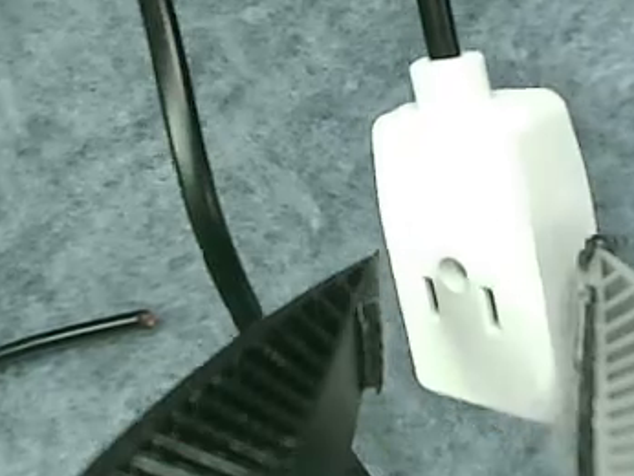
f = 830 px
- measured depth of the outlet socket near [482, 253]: 11.4cm
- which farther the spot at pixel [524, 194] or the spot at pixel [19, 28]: The spot at pixel [19, 28]
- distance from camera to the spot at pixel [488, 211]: 11.1cm
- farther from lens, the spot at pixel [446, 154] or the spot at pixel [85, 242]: The spot at pixel [85, 242]
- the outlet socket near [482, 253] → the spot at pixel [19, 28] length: 8.9cm
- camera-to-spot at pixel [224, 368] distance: 10.6cm
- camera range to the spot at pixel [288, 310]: 11.7cm
